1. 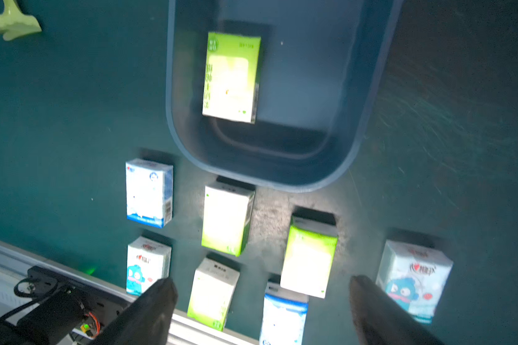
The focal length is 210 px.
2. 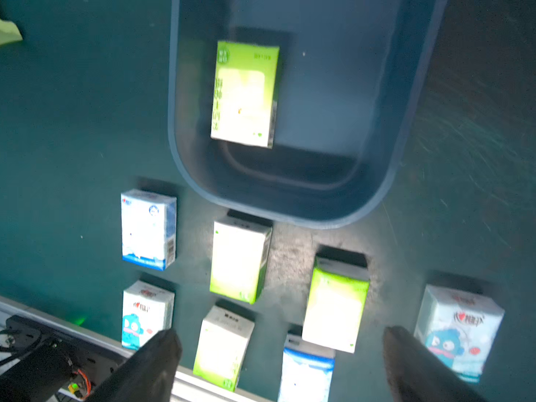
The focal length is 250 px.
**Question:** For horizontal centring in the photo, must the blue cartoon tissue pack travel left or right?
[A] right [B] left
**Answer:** B

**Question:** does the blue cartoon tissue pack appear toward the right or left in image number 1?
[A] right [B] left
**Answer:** A

